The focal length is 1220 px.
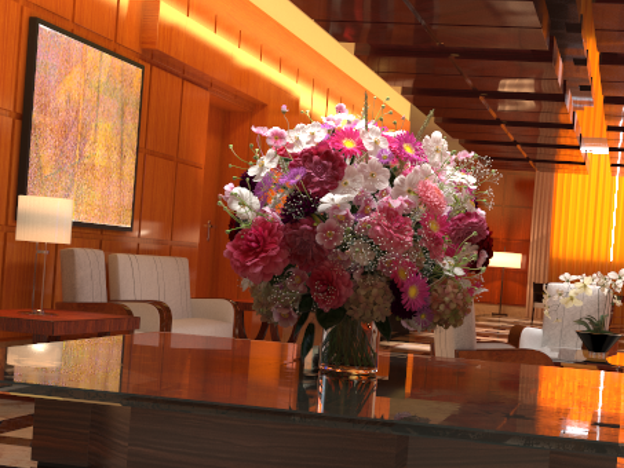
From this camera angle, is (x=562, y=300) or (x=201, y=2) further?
(x=201, y=2)

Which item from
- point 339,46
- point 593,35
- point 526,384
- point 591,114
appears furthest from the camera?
point 591,114

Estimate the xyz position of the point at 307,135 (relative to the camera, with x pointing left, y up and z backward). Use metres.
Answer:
(0.01, 0.23, -2.81)

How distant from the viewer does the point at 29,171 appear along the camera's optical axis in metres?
8.87

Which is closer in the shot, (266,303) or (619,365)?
(266,303)

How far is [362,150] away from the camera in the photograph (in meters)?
2.97

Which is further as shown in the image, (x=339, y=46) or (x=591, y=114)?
(x=591, y=114)

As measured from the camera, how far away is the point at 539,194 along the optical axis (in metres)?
29.3

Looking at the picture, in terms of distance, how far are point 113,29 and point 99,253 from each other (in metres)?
2.09

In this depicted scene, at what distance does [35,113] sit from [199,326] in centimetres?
250

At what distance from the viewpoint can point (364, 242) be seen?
2.72m

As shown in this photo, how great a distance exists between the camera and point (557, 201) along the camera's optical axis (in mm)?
29318

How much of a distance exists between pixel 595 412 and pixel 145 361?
104cm

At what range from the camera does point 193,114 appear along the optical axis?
12169 mm

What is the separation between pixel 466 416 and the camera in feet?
7.20

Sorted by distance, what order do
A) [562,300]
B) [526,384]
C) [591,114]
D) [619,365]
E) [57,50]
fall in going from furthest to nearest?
[591,114], [57,50], [562,300], [619,365], [526,384]

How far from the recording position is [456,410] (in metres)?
2.27

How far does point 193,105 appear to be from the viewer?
12152 mm

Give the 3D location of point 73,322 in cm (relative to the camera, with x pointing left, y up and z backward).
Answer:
(143, -54, -742)

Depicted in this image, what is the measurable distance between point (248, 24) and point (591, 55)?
574 cm

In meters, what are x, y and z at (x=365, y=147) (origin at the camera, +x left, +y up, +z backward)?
(-0.12, 0.19, -2.72)

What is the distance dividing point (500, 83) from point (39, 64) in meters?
7.09

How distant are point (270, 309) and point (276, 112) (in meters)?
11.7
